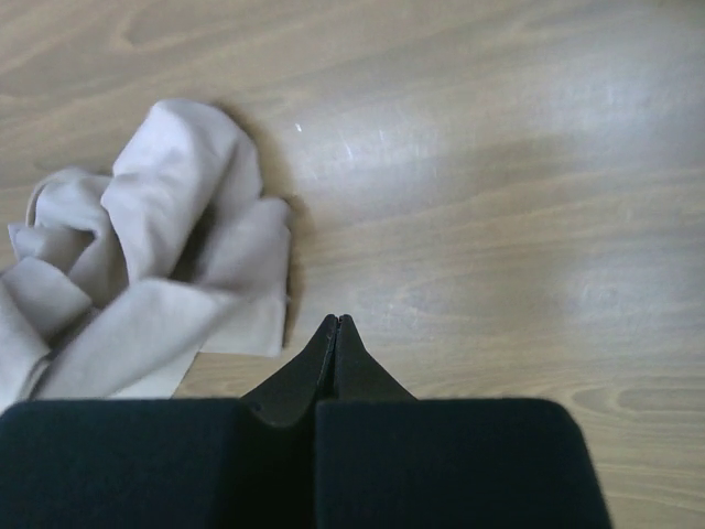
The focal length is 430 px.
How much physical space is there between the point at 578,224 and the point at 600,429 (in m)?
0.124

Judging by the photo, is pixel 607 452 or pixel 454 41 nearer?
pixel 454 41

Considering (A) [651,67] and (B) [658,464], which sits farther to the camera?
(B) [658,464]

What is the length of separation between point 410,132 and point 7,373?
24.4cm

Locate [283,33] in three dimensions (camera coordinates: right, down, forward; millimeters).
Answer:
(-45, -146, 268)

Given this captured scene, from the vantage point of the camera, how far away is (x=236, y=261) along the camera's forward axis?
0.927 feet

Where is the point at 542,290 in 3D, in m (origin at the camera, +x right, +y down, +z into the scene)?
(0.108, 0.014, 0.248)

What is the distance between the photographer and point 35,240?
0.268m

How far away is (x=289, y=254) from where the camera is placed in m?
0.305

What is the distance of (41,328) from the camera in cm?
23.1

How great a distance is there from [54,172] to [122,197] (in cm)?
17.6

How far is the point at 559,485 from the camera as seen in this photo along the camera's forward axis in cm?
3.0

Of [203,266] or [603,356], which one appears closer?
[603,356]

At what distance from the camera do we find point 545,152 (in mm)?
230

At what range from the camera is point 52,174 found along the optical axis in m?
0.376

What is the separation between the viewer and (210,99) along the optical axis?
0.981 ft

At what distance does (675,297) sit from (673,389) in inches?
2.11

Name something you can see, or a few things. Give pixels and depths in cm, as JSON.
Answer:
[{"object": "tan shirt", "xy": [154, 254], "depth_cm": 25.3}]
